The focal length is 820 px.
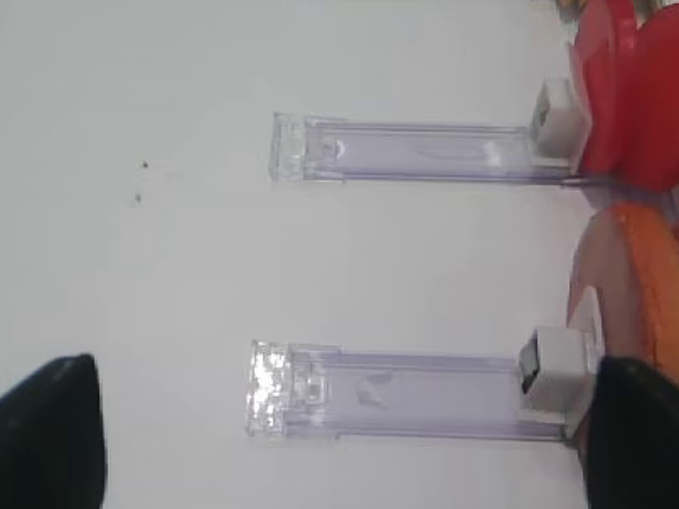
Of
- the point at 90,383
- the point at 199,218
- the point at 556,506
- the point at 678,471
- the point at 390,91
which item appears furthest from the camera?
the point at 390,91

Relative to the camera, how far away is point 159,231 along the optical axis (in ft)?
1.247

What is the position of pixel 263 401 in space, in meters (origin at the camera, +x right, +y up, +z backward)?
(-0.030, -0.059, -0.336)

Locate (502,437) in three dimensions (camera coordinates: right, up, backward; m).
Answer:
(0.063, -0.071, -0.328)

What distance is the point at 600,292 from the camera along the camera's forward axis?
0.947 feet

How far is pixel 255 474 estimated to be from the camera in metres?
0.321

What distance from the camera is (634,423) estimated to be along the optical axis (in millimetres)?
103

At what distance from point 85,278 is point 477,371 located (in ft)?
0.573

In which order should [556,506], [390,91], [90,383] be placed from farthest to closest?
[390,91] > [556,506] > [90,383]

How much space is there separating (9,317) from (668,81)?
0.961 feet

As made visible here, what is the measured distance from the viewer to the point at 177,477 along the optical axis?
1.050 ft

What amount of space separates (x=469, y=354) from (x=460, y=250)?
51mm

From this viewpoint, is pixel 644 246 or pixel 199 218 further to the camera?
pixel 199 218

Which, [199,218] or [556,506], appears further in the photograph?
[199,218]

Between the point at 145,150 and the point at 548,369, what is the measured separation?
0.726 feet

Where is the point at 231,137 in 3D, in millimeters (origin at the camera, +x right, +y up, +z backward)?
(-54, 59, -410)

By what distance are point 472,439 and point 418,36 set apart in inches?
8.84

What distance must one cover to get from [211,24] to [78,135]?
0.100 metres

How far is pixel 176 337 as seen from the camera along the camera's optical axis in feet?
1.154

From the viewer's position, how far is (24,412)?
99 millimetres

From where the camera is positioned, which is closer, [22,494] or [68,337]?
[22,494]

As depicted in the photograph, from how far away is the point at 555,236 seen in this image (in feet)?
1.235

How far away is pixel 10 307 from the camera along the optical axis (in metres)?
0.360
